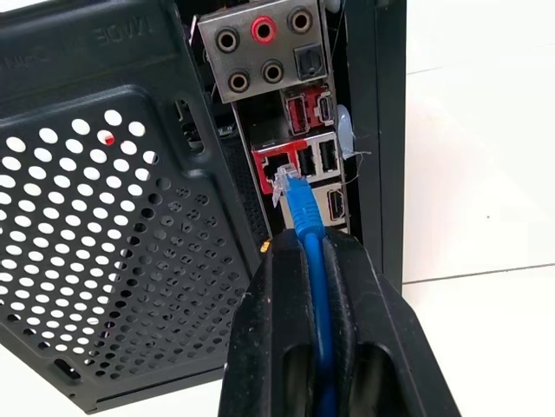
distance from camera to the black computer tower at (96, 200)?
0.123 meters
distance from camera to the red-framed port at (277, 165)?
0.131 meters
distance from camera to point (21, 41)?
0.092 meters
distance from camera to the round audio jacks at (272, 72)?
0.111 meters
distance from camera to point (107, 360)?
0.172 meters
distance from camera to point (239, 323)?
0.064 meters
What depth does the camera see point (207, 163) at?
0.123 meters
